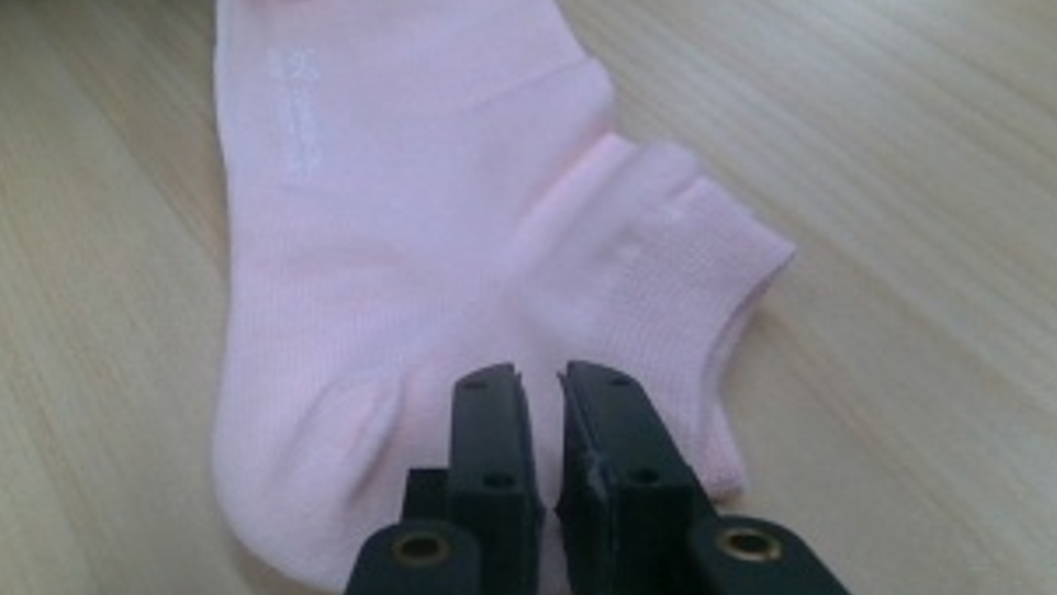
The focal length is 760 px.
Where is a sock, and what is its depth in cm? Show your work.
Position in the image: (463, 236)
Edge pixels: (232, 274), (771, 274)
Size in pixels = 771 - 232 = 539 px
Actual size ≈ 8.7 cm
Depth = focal length · actual size / size in pixels = 760 · 8.7 / 539 = 12.3 cm
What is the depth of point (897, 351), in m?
0.137
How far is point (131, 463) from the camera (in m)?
0.119
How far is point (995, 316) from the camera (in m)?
0.142
